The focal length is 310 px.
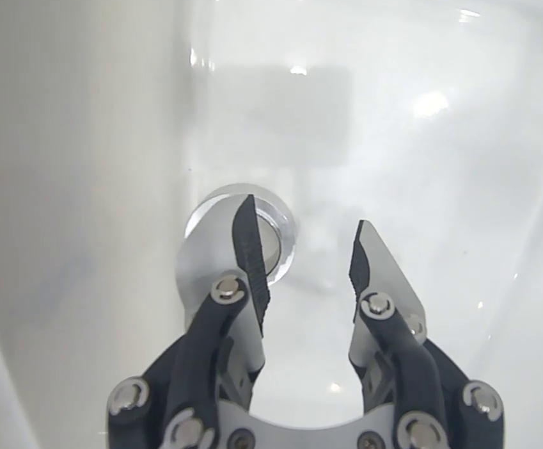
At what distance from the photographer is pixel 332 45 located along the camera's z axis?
118mm

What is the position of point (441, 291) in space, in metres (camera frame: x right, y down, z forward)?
(0.091, 0.036, 0.154)

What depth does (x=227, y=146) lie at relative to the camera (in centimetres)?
13.6

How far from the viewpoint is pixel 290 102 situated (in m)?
0.13

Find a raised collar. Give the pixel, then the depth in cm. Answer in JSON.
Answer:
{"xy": [287, 228], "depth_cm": 14.4}

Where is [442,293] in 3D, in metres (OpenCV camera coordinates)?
(0.092, 0.037, 0.154)

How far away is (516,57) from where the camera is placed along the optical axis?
4.42 inches

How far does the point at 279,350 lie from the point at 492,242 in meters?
0.13

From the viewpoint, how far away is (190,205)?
0.15 metres

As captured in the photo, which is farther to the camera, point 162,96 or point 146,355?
point 146,355

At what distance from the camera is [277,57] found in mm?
122

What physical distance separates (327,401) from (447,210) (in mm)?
139

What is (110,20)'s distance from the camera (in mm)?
122

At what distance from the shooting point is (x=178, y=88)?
0.13 m

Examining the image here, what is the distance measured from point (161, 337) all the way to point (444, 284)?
161 mm

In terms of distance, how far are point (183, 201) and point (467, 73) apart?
0.442ft
